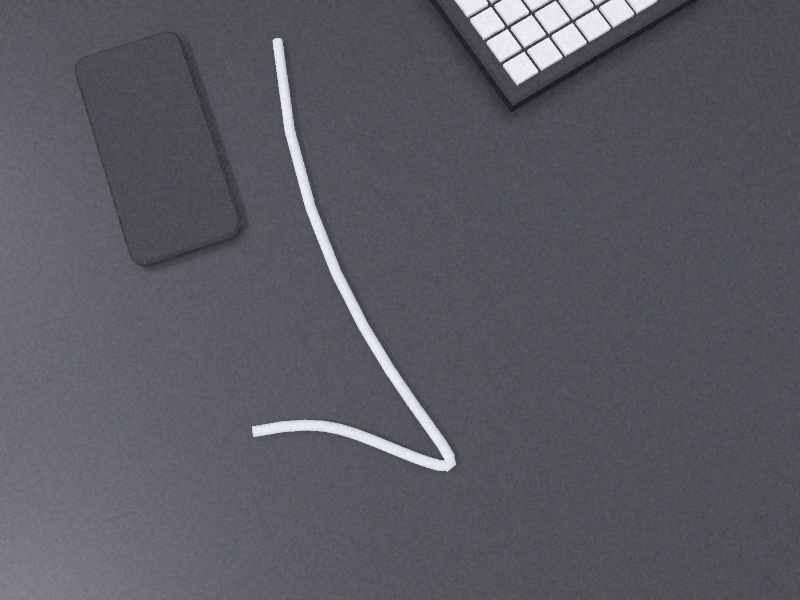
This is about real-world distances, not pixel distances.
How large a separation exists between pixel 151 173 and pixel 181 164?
0.019 meters

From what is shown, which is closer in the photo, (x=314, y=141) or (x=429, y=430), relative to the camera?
(x=429, y=430)

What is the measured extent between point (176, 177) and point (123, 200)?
0.117 feet

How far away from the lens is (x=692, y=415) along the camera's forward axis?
59.2cm

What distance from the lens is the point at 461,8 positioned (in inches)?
25.19

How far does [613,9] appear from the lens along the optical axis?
63.8 cm

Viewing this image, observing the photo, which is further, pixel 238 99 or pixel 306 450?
pixel 238 99

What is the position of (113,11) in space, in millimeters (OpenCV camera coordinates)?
(-191, -192, 654)

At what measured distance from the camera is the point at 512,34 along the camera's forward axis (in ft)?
2.089

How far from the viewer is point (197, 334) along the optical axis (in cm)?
60.1

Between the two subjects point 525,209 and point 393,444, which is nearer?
point 393,444

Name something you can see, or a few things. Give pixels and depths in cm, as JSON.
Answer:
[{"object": "phone", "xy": [157, 149], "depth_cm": 62.1}]

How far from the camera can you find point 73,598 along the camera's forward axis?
0.563 metres

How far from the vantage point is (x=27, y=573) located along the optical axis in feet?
1.857

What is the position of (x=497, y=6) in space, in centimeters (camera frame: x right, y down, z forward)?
(6.3, -19.1, 63.8)

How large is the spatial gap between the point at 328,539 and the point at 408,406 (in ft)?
0.297

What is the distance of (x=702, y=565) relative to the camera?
571mm

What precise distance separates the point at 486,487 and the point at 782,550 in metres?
0.176
